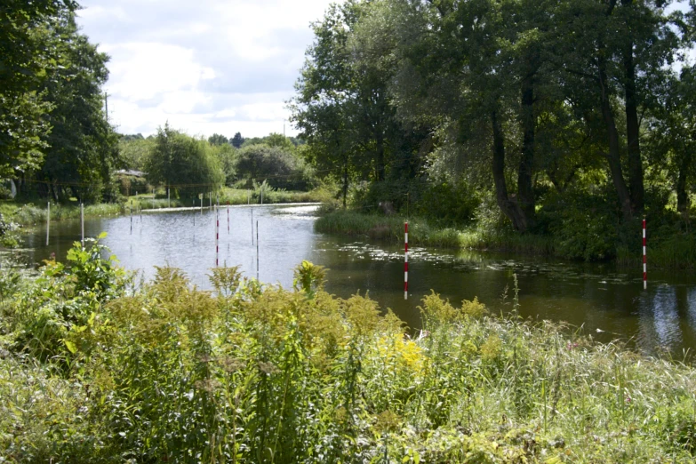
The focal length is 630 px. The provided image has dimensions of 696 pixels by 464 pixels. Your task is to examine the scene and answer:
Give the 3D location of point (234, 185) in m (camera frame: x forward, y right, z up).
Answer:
(71.12, -12.93, 5.31)

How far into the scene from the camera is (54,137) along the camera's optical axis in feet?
116

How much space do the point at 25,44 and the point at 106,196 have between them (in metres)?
38.6

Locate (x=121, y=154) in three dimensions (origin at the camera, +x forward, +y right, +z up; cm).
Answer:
(4406, -1596, 548)

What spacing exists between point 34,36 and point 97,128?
31291 mm

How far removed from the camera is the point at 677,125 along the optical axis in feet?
58.9

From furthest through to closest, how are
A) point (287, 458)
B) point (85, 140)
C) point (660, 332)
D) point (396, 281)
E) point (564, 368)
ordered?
point (85, 140) → point (396, 281) → point (660, 332) → point (564, 368) → point (287, 458)

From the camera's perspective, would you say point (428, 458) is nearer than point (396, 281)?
Yes

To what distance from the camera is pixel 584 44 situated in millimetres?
17297

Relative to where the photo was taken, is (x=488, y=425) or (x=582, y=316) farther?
(x=582, y=316)

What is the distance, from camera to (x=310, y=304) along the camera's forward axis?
3.97 meters

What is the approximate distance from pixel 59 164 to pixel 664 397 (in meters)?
38.1

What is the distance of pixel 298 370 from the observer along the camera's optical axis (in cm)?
315

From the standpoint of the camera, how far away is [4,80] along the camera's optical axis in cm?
727

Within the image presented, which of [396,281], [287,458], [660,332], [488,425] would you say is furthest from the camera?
[396,281]

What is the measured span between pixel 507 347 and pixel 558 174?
1712 cm

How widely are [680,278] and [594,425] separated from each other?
12.6 m

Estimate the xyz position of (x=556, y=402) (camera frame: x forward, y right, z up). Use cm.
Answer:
(404, 135, -110)

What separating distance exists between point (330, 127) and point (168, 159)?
25469 millimetres

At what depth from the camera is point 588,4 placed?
55.8 feet

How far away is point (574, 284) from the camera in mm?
14336

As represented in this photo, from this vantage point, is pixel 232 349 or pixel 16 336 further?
pixel 16 336

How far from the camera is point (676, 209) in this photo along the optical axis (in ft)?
62.1
